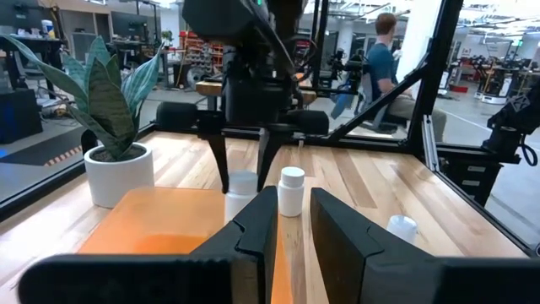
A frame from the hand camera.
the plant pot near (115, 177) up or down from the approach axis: down
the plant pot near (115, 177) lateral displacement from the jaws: 24.0 centimetres left
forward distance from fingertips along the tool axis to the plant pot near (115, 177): 26.3 centimetres
